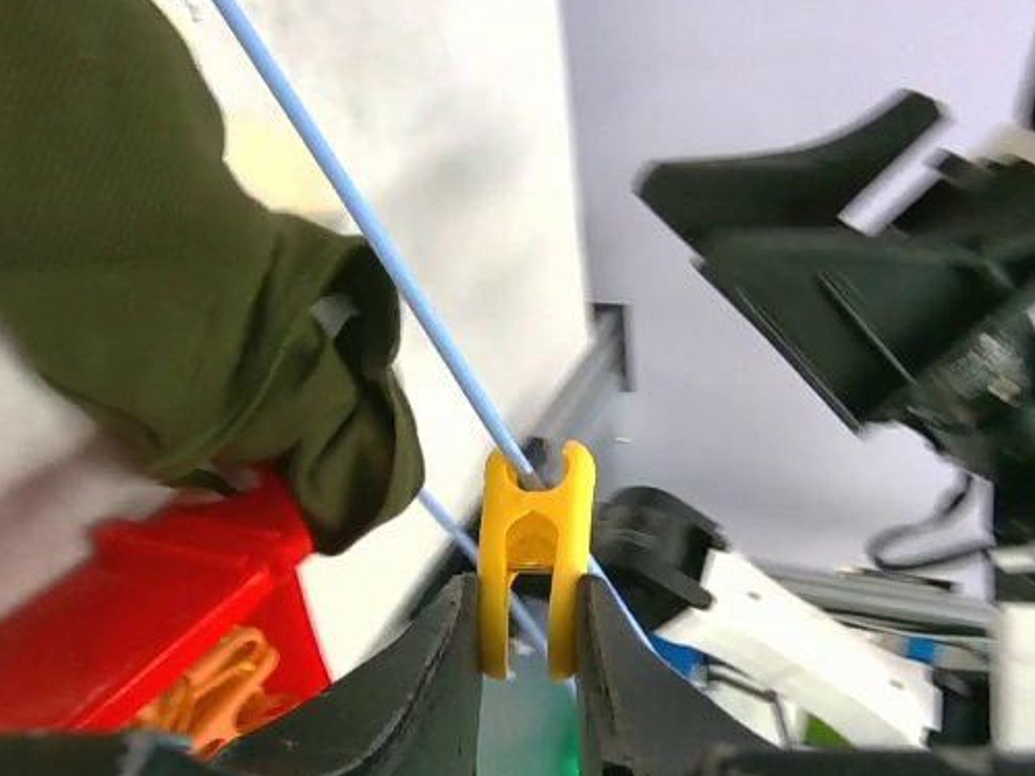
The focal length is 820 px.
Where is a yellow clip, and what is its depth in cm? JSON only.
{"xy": [534, 530], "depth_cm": 15.9}
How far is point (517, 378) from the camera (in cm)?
58.0
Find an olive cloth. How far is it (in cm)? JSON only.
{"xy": [73, 196], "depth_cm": 22.8}
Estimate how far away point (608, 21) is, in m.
0.620
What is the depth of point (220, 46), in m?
0.299
